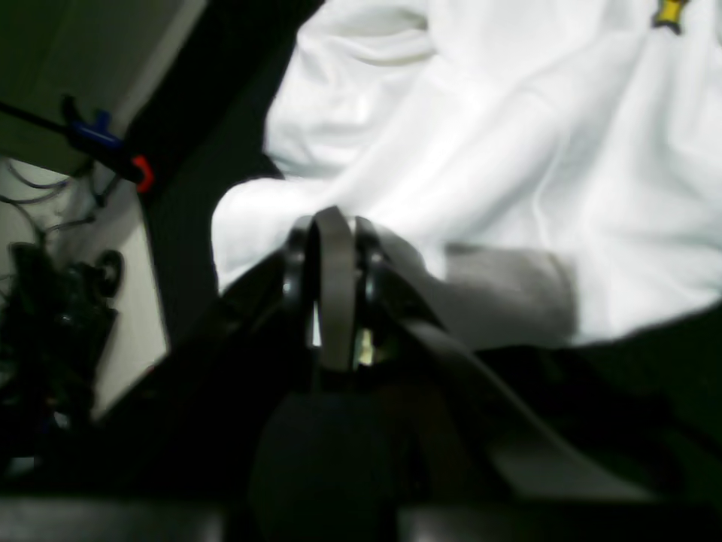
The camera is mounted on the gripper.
Q: Which is farther out, the point at (277, 446) or the point at (113, 28)? Tell me briefly.
A: The more distant is the point at (113, 28).
Q: Which is farther out, the point at (57, 47) or the point at (350, 479)? Tell me briefly.
A: The more distant is the point at (57, 47).
Q: Which is farther out, the point at (368, 461) or the point at (80, 206)? Tell me briefly.
A: The more distant is the point at (80, 206).
Q: So how far away from us is the point at (168, 260) in this picture? Round it. Tell me briefly.
A: Close to 19 in.
Q: Now find how far the point at (57, 47) is from the point at (80, 206). Round it. Tell me briefly.
A: It's about 10 in.
